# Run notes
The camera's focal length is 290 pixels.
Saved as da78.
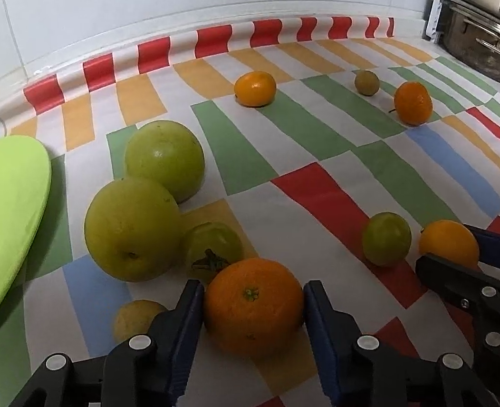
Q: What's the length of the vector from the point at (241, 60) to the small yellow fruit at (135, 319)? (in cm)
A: 30.1 cm.
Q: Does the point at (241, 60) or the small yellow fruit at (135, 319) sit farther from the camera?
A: The point at (241, 60).
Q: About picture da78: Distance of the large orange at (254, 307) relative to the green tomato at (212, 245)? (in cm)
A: 3.8 cm.
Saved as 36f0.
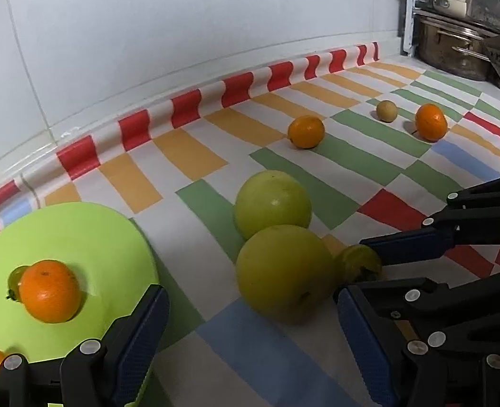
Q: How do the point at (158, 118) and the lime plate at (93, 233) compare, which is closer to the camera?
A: The lime plate at (93, 233).
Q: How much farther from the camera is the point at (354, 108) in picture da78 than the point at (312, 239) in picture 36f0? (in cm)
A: 11.1 cm.
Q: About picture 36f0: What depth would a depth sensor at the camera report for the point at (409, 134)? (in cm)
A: 28.4 cm.
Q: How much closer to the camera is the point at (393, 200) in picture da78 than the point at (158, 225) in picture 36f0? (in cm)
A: 3.8 cm.
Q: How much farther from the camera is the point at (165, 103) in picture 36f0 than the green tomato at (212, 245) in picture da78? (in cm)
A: 17.6 cm.
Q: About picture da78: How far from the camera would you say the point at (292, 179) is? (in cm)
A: 18.6 cm.
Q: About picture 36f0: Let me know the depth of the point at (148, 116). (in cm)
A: 29.4 cm.
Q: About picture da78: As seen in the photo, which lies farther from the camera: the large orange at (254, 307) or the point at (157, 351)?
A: The large orange at (254, 307).
